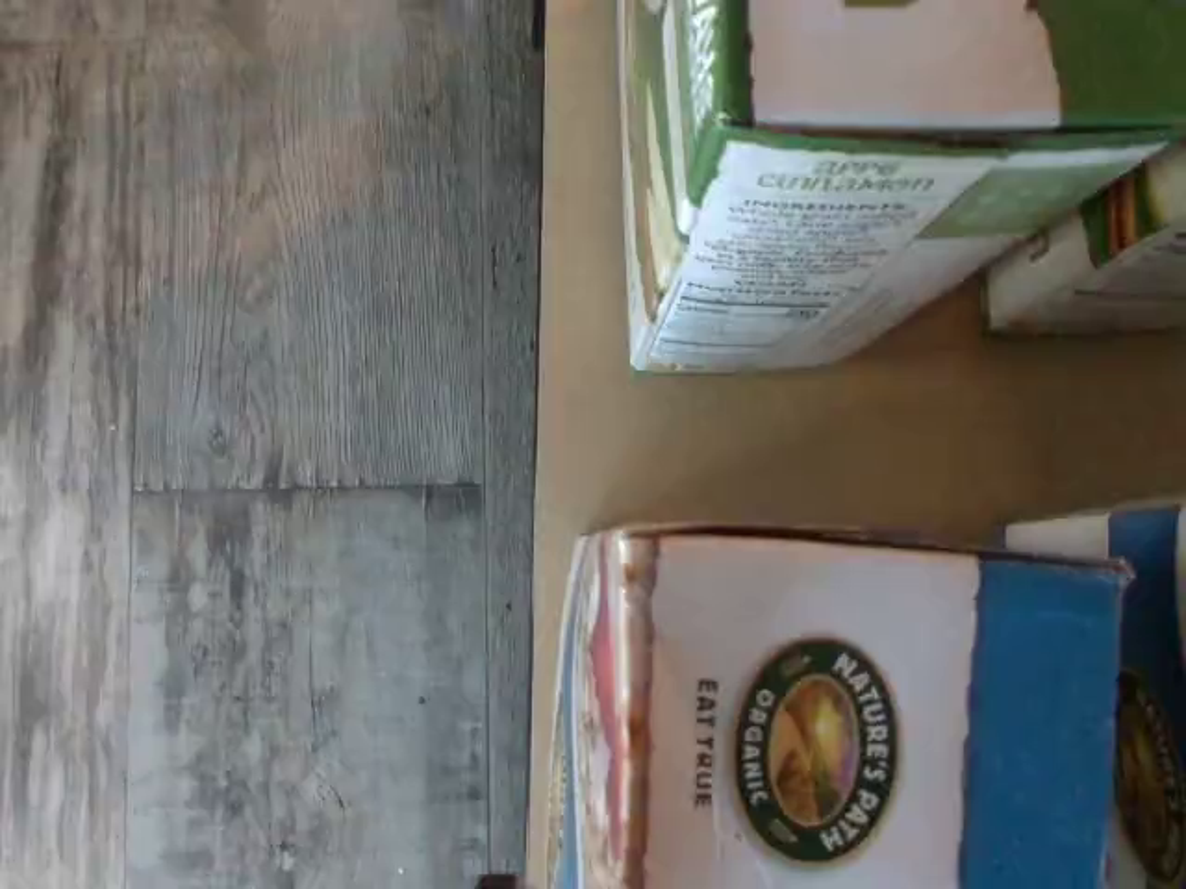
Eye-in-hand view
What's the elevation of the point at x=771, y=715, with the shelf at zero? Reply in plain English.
The point at x=771, y=715 is 197 mm above the shelf.

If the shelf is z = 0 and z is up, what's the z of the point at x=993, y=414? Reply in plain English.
Measured up from the shelf, the point at x=993, y=414 is at 0 mm.

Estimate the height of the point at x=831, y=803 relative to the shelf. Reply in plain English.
The point at x=831, y=803 is 196 mm above the shelf.

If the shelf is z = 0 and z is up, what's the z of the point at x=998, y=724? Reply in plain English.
Relative to the shelf, the height of the point at x=998, y=724 is 198 mm.

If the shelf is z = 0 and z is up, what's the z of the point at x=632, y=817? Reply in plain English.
Measured up from the shelf, the point at x=632, y=817 is at 199 mm.

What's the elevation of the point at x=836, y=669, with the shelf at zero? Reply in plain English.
Measured up from the shelf, the point at x=836, y=669 is at 198 mm.

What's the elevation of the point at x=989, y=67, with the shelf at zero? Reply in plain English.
Relative to the shelf, the height of the point at x=989, y=67 is 200 mm.

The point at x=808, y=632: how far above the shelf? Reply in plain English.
The point at x=808, y=632 is 198 mm above the shelf.

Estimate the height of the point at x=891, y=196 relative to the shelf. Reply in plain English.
Measured up from the shelf, the point at x=891, y=196 is at 179 mm.

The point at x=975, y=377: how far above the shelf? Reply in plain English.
Measured up from the shelf, the point at x=975, y=377 is at 0 mm.

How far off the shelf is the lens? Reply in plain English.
The camera is 344 mm above the shelf.

